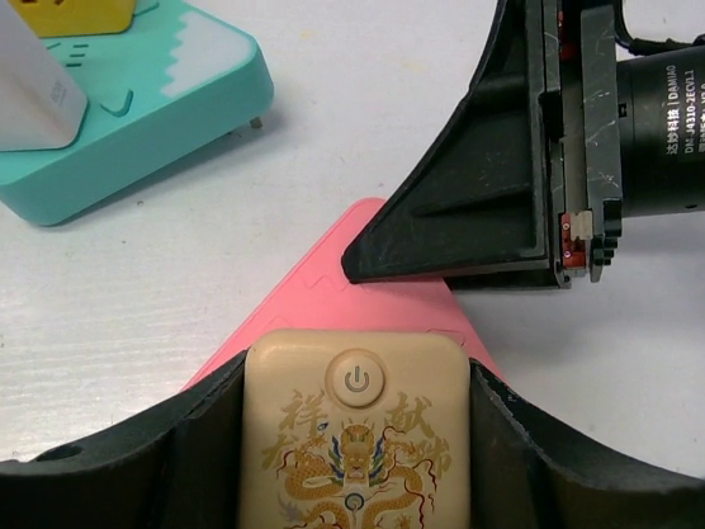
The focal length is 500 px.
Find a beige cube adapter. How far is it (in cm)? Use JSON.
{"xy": [354, 462], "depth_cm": 11.5}
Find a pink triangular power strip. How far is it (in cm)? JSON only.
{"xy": [422, 305], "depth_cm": 19.7}
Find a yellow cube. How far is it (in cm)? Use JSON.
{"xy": [52, 18], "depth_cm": 22.7}
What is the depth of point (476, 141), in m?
0.175
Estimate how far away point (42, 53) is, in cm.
19.2
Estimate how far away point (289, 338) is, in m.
0.123
